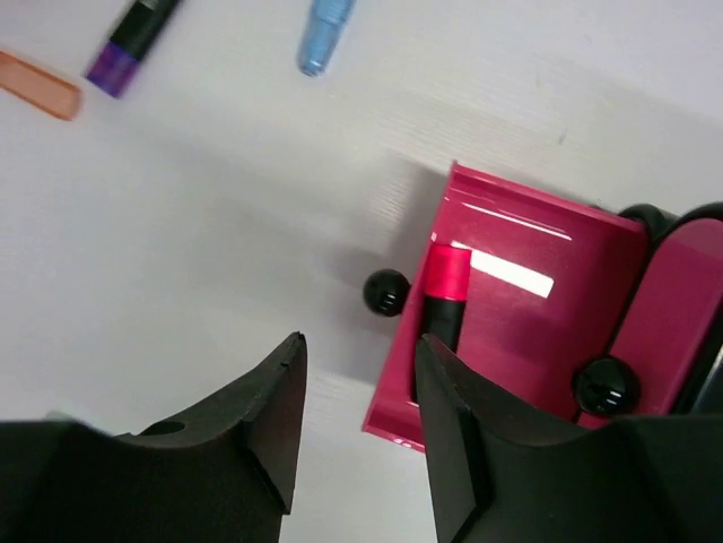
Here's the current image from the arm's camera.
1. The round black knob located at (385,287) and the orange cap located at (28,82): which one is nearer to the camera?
the round black knob
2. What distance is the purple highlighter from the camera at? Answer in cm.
31.1 cm
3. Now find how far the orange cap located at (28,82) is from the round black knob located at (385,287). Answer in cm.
29.7 cm
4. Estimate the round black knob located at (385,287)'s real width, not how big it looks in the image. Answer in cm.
2.7 cm
